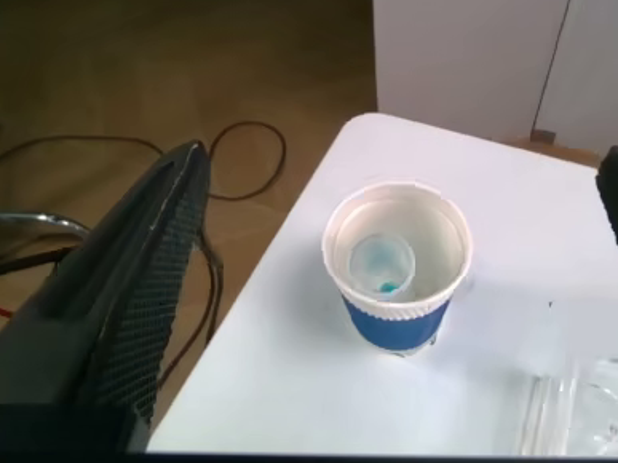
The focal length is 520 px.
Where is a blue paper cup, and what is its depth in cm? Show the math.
Pixel: (398, 284)
Opposite edges: (325, 227), (452, 292)
Apparent size = √((452 - 325)² + (292 - 227)²) = 143 px
Real size ≈ 7.4 cm
Depth = focal length × real size / apparent size = 520 × 7.4 / 143 = 26.9 cm
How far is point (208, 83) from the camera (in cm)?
170.2
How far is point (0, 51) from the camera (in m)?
1.901
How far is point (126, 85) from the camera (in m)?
1.726
